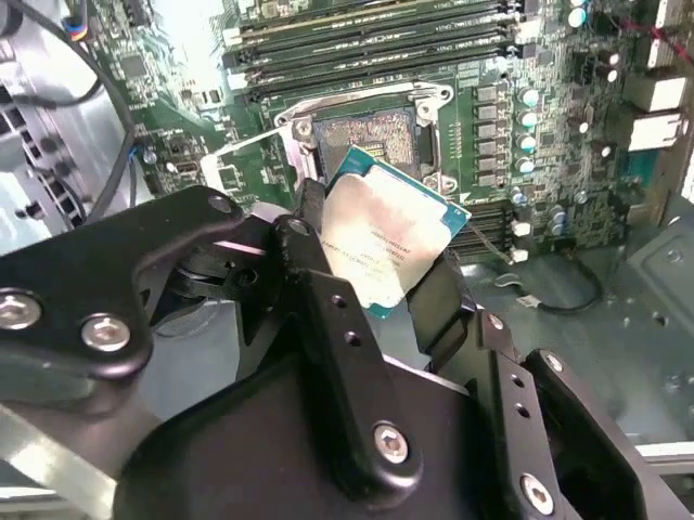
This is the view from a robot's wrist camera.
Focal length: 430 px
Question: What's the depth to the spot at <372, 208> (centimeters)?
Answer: 13.6

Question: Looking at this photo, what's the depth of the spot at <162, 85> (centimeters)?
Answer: 24.3

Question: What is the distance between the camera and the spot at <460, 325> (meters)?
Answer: 0.124

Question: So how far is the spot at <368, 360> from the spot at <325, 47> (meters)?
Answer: 0.201

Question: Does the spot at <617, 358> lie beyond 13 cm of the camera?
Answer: Yes.

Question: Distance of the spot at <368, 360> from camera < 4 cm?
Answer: No.

